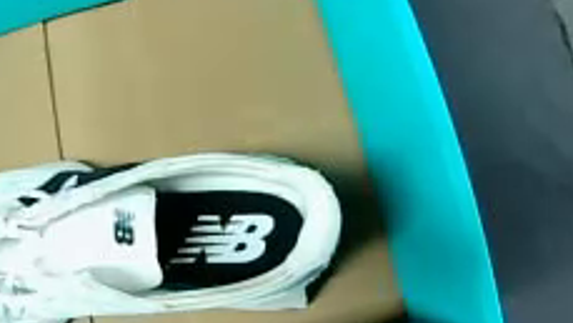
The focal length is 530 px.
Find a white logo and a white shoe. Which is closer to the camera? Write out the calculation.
White logo: pixel (233, 241), depth ≈ 30.6 cm
White shoe: pixel (28, 249), depth ≈ 27.1 cm
Depths: 27.1 < 30.6
Closer: white shoe
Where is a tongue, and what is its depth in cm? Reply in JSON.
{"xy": [106, 241], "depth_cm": 26.3}
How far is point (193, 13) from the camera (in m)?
0.376
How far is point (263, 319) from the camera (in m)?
0.346
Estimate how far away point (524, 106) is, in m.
0.365
